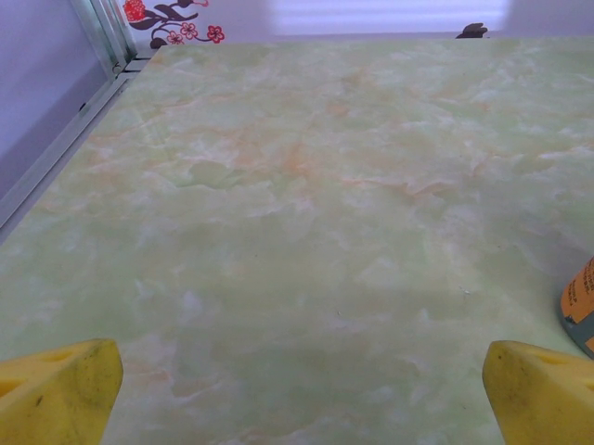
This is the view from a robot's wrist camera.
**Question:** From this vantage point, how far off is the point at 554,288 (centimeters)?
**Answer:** ~17.8 cm.

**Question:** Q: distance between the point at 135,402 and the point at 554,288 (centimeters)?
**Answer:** ~20.3 cm.

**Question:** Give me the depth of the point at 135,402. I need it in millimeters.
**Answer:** ~156 mm.

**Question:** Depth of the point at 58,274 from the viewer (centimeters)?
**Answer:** ~20.4 cm.

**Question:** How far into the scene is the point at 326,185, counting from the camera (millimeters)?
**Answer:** ~236 mm.

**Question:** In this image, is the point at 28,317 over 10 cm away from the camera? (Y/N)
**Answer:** Y.

